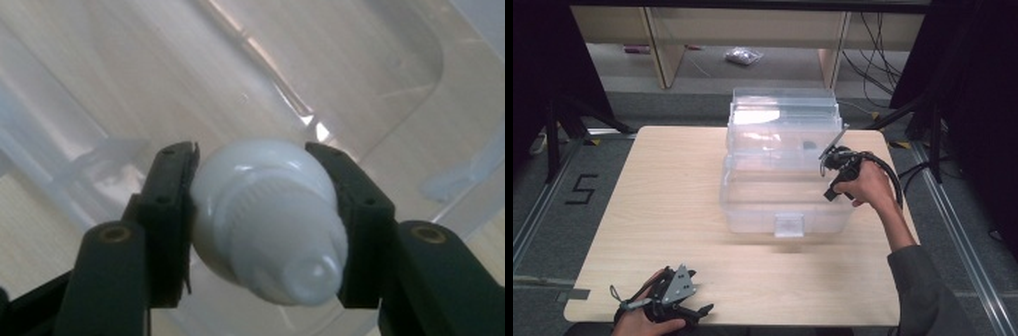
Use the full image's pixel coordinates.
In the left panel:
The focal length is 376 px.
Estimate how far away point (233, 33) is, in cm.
21.0
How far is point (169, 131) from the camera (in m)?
0.212
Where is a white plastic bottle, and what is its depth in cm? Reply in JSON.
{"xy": [266, 219], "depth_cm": 6.7}
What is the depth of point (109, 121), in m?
0.212
